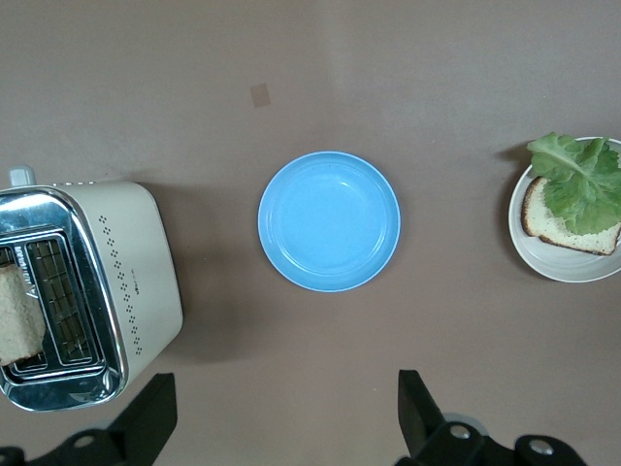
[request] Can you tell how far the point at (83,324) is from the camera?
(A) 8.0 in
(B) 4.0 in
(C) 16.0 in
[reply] (C)
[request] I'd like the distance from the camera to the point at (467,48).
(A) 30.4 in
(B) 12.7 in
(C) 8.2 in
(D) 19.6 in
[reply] (D)
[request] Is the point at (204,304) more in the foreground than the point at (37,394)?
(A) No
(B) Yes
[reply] (A)
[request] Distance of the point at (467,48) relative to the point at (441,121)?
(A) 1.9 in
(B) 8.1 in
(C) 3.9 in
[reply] (C)
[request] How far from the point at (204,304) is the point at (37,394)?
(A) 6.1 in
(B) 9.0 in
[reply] (B)
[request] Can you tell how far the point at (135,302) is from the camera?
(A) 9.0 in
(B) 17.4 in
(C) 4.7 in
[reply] (B)
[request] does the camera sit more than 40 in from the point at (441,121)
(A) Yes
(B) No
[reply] (B)
